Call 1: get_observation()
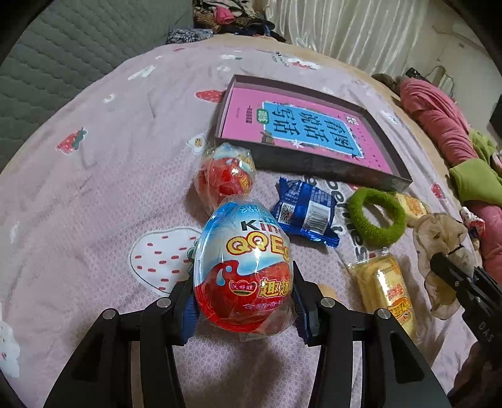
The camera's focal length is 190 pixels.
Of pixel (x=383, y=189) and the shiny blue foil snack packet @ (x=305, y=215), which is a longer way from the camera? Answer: pixel (x=383, y=189)
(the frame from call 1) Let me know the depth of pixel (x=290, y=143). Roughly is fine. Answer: 25 cm
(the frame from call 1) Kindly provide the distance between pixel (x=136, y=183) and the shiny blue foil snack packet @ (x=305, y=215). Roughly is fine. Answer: 17 cm
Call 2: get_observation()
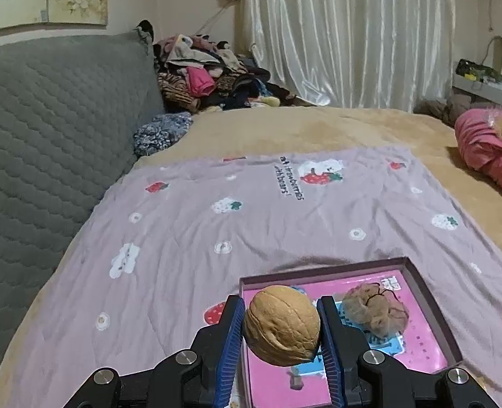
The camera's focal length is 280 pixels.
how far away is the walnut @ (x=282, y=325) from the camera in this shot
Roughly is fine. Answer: 9 cm
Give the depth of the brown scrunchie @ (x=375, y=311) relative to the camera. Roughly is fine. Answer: 35 cm
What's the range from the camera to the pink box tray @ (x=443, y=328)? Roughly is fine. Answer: 32 cm
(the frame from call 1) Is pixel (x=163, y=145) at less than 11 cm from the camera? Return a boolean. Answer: false
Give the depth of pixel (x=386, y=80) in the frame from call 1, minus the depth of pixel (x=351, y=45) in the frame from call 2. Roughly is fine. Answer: -116 cm
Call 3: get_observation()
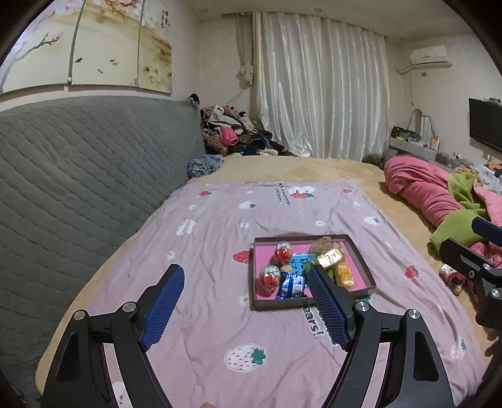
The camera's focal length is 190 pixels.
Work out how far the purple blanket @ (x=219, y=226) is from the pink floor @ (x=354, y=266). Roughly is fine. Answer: 46 cm
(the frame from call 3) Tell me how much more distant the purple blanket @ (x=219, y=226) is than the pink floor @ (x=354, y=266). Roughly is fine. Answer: 20 cm
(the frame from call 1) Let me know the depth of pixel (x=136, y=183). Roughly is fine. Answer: 17 cm
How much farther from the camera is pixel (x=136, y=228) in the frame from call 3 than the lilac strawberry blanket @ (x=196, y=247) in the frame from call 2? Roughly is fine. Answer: 15 cm
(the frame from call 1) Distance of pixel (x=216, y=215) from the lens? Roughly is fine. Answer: 10 cm
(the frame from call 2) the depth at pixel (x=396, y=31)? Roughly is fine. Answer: 207 cm
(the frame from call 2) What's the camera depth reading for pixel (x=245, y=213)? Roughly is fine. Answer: 64 cm
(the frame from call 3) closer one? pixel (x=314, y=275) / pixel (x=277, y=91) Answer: pixel (x=314, y=275)
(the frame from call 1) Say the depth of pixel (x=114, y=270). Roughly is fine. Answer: 12 cm
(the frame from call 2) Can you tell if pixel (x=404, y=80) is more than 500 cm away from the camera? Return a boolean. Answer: false
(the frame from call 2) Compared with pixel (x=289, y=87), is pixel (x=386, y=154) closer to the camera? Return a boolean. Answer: true
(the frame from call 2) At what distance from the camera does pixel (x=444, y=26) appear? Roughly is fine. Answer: 199 cm
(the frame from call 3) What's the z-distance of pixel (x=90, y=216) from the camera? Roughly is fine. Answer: 47 cm
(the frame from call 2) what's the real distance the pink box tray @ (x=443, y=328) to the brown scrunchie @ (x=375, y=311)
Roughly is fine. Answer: 12 cm
